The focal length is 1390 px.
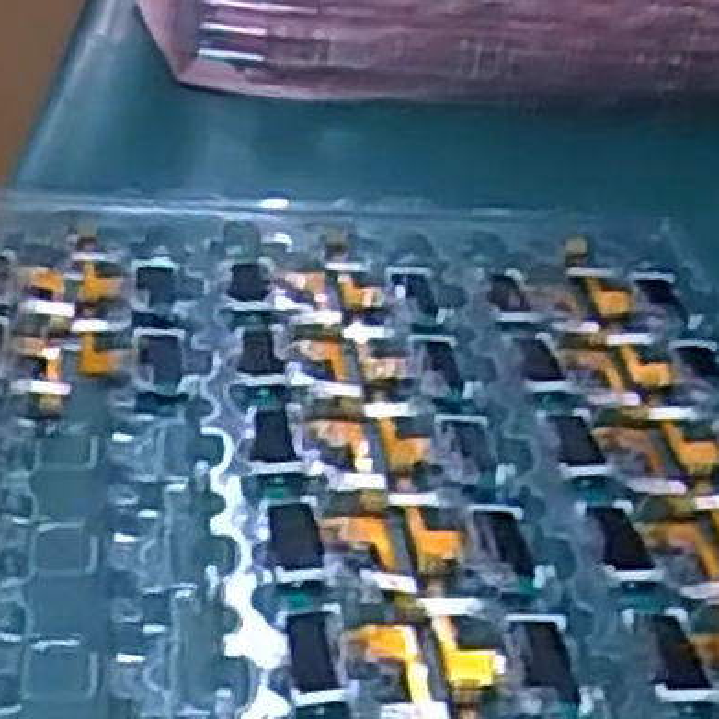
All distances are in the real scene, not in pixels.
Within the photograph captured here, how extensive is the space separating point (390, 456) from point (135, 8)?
1.285 ft

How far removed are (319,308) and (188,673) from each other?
0.596 ft

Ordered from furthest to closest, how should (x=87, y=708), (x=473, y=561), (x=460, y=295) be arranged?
1. (x=460, y=295)
2. (x=473, y=561)
3. (x=87, y=708)

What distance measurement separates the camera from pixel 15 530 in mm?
380

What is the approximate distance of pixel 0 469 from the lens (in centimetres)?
40.1

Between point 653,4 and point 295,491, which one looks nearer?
point 295,491

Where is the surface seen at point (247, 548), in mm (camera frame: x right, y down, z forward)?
(-31, 52, 378)

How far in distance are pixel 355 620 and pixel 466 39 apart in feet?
1.24

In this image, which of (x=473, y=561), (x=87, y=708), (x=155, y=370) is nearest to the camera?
(x=87, y=708)

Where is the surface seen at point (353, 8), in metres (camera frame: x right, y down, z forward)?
(-0.003, -0.164, 0.654)

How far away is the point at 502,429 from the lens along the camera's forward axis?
1.439 feet

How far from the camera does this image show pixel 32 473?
403mm

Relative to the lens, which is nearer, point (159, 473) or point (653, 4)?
point (159, 473)

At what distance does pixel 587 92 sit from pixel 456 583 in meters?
0.37

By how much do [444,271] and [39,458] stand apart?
182 mm

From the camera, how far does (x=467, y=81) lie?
681 millimetres

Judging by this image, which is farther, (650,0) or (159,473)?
(650,0)

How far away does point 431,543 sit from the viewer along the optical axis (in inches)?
15.69

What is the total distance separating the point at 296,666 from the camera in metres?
0.35

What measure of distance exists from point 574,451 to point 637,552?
0.149 ft

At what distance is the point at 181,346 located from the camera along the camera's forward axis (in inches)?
18.18

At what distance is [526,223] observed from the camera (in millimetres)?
553

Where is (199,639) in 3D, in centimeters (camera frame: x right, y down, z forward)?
(-4.1, 7.2, 35.5)
